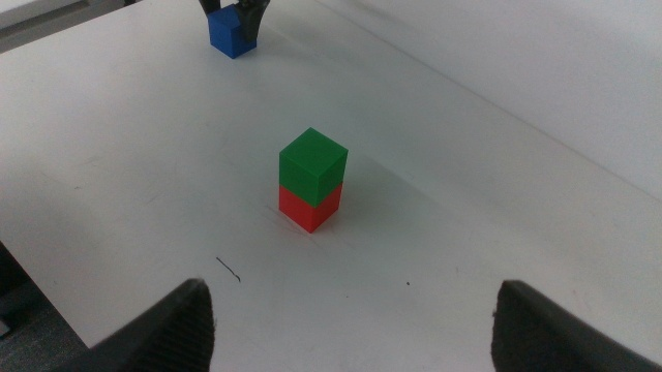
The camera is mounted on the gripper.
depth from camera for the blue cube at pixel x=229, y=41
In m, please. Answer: 0.677 meters
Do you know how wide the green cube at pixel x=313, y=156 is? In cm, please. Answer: 7.1 centimeters
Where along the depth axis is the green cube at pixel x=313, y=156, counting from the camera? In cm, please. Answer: 46.6 centimeters
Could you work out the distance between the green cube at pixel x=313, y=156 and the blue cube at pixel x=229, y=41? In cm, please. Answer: 30.6 centimeters
